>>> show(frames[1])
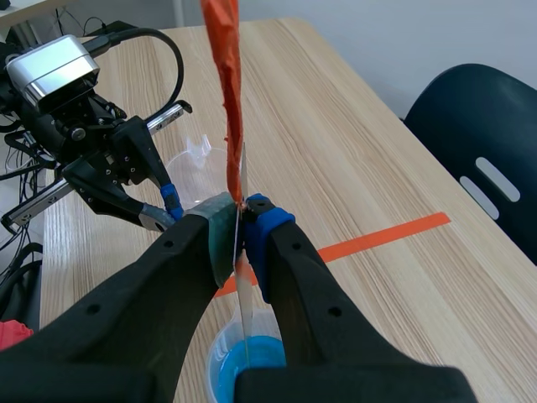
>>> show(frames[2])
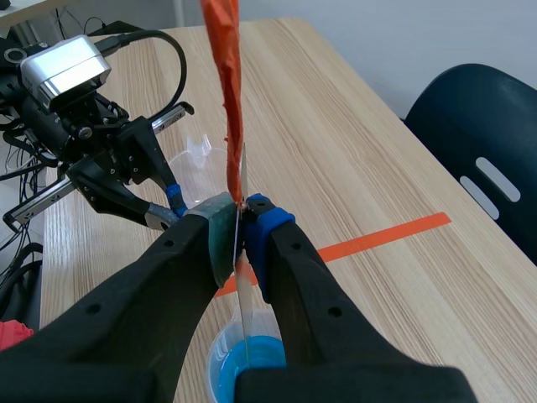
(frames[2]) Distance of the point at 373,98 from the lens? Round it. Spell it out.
Sixty-six centimetres.
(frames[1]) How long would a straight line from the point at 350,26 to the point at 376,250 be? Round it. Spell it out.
Eighty-four centimetres.
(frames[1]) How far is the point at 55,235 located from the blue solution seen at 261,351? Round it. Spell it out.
Thirty-one centimetres.
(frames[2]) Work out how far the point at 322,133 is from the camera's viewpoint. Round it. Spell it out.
Fifty-eight centimetres.
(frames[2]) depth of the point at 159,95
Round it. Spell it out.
Sixty-two centimetres.
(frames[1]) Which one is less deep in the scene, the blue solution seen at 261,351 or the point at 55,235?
The blue solution seen at 261,351.
